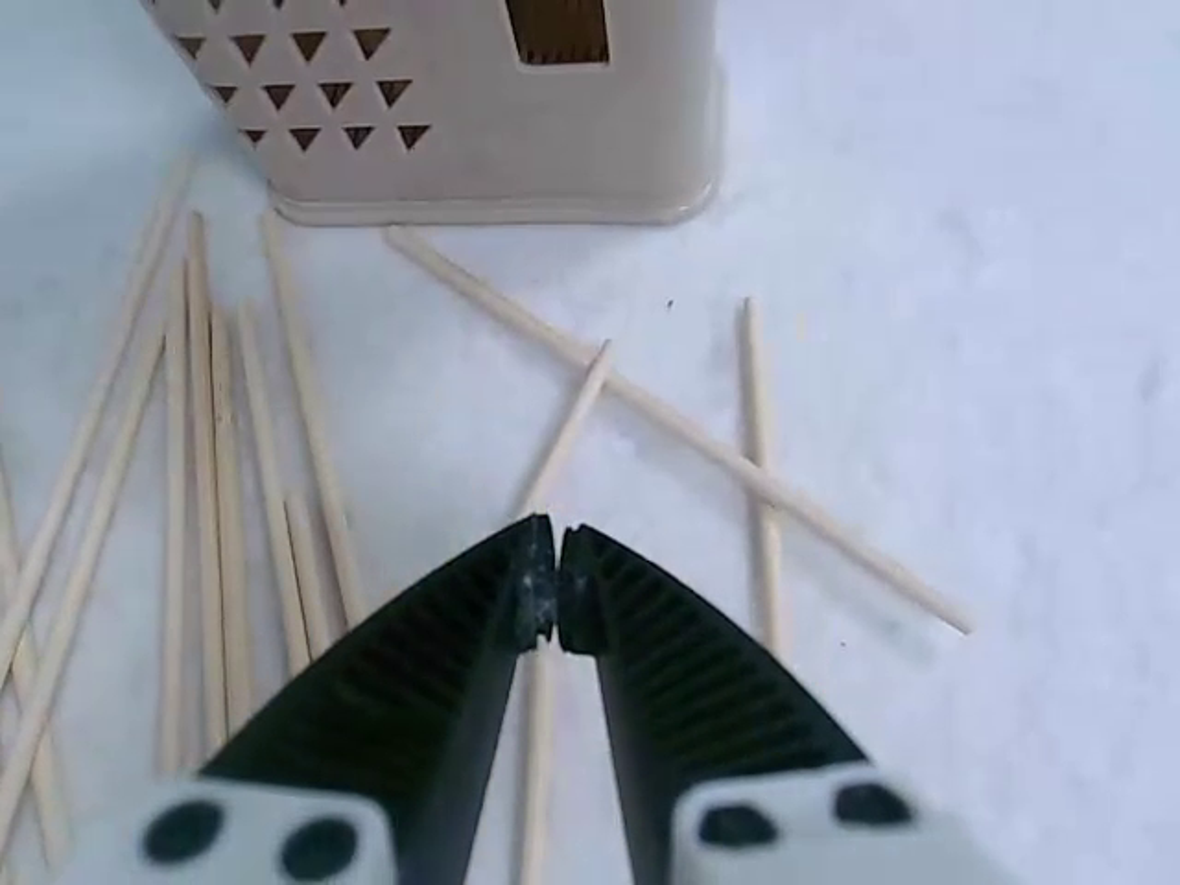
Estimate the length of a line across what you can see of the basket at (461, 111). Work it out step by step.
True span ≈ 15.1 cm
Opposite edges: (224, 112), (723, 112)
Span in the image = 723 − 224 = 499 px
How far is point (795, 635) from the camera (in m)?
0.199
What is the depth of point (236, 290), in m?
0.274
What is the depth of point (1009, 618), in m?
0.193
